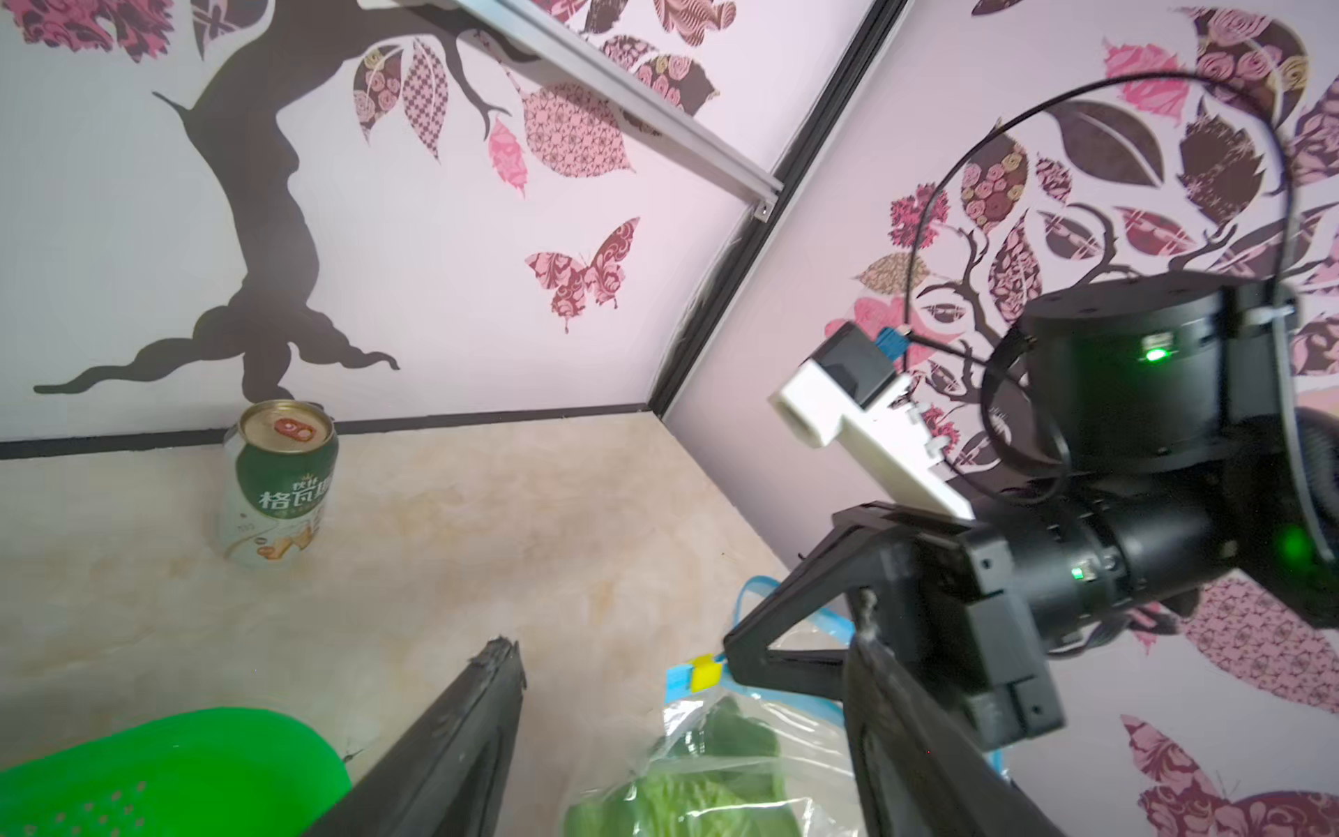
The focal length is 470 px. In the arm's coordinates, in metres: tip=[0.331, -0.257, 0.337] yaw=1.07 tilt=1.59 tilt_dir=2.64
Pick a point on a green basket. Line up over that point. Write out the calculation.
Green basket: pixel (216, 771)
Spot straight below the gripper: below the image
Error right in the image ~ -0.114 m
Error up in the image ~ 0.067 m
Image right, in the arm's axes = (cos(yaw), sin(yaw)) = (cos(1.07), sin(1.07)) = (0.480, 0.877)
Image up, in the arm's axes = (-sin(yaw), cos(yaw)) = (-0.877, 0.480)
Move = error right * image right + error up * image up = -0.114 * (0.480, 0.877) + 0.067 * (-0.877, 0.480) = (-0.113, -0.068) m
New position = tip + move = (0.331, -0.257) + (-0.113, -0.068) = (0.218, -0.325) m
Distance to move = sqrt((-0.113)**2 + (-0.068)**2) = 0.132 m
Lined up before the move (within 0.02 m)? 0.132 >= 0.02, so no
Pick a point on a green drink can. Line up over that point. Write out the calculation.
Green drink can: pixel (281, 446)
Spot straight below the gripper: below the image
Error right in the image ~ -0.200 m
Error up in the image ~ 0.221 m
Image right, in the arm's axes = (cos(yaw), sin(yaw)) = (cos(1.07), sin(1.07)) = (0.480, 0.877)
Image up, in the arm's axes = (-sin(yaw), cos(yaw)) = (-0.877, 0.480)
Move = error right * image right + error up * image up = -0.200 * (0.480, 0.877) + 0.221 * (-0.877, 0.480) = (-0.290, -0.069) m
New position = tip + move = (0.331, -0.257) + (-0.290, -0.069) = (0.041, -0.326) m
Distance to move = sqrt((-0.290)**2 + (-0.069)**2) = 0.298 m
Lined up before the move (within 0.02 m)? 0.298 >= 0.02, so no
